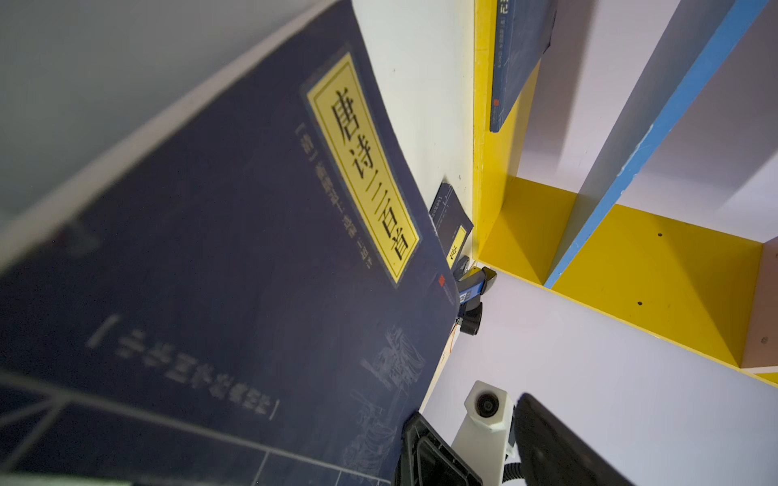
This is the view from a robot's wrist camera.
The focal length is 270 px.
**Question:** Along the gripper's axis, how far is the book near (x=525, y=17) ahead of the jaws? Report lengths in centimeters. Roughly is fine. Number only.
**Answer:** 22

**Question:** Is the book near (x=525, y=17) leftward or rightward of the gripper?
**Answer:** right

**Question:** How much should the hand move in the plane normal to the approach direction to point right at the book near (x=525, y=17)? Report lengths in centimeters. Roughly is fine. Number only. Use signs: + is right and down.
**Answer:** [12, -15]

